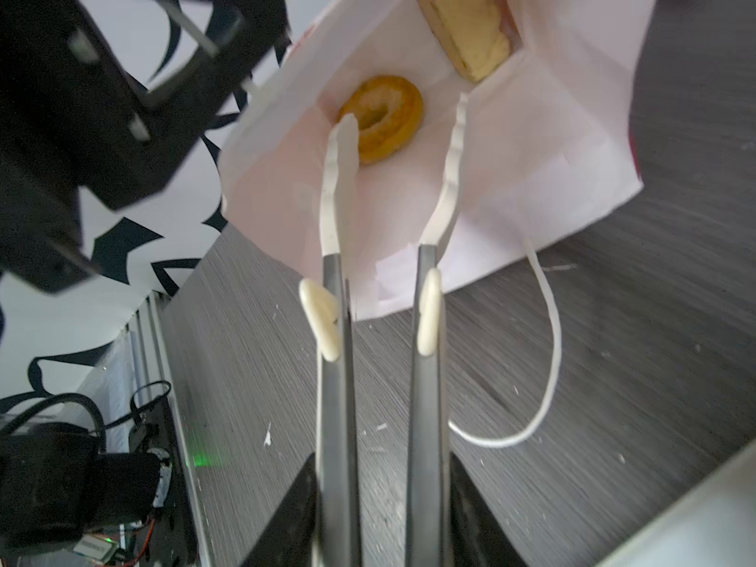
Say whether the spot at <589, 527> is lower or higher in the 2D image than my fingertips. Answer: lower
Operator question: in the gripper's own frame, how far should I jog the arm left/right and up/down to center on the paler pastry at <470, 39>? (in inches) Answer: right 3.1in; up 5.6in
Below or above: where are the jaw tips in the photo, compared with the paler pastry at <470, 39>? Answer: below
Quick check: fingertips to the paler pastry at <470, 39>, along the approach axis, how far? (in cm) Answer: 27.4cm
